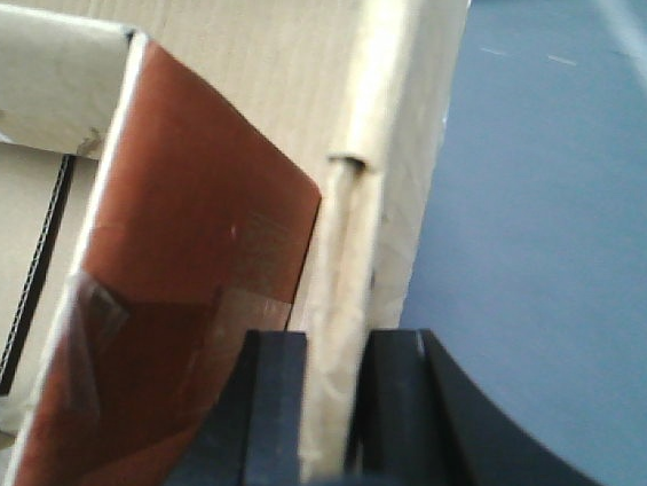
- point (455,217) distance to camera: 24.5 inches.
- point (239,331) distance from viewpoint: 6.9 inches.
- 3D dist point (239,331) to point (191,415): 1.1 inches.
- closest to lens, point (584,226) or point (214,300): Point (214,300).
